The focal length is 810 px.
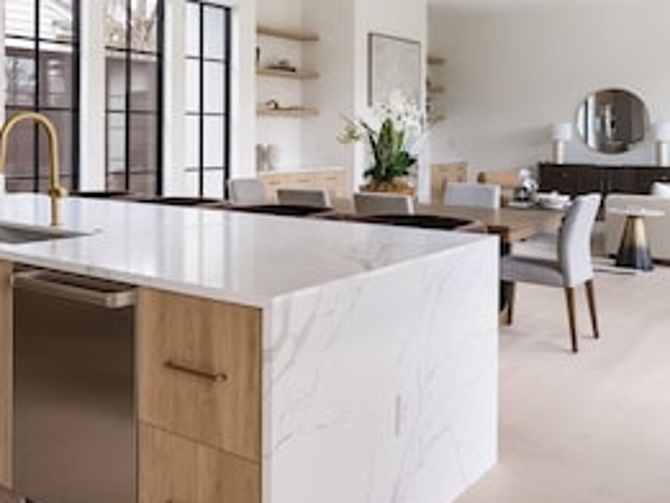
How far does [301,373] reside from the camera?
181 cm

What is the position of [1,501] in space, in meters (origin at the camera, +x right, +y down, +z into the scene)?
(-1.01, 0.74, 2.42)

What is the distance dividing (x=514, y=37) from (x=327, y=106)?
11.8 ft

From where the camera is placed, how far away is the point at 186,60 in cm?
665

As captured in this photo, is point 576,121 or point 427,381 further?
point 576,121

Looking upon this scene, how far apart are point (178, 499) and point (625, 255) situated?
5.68 metres

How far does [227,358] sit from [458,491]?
115cm

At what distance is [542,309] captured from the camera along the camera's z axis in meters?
5.37

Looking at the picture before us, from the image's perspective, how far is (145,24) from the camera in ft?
20.6

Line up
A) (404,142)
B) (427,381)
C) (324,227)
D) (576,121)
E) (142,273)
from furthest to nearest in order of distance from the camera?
(576,121) → (404,142) → (324,227) → (427,381) → (142,273)

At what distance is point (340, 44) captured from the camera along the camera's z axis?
345 inches

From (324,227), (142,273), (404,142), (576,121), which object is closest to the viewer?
(142,273)

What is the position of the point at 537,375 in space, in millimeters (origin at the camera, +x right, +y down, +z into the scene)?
(892, 540, 3982)

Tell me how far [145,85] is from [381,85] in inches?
142

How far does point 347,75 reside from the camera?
28.7ft

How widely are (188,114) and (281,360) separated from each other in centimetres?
547

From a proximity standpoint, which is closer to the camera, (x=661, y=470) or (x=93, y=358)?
(x=93, y=358)

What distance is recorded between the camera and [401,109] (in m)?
4.93

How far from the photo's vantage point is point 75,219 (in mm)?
2955

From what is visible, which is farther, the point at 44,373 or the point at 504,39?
the point at 504,39

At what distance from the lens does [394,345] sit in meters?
2.17

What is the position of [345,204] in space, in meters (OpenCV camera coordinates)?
(0.05, -0.32, 5.34)

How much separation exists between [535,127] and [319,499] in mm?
9884
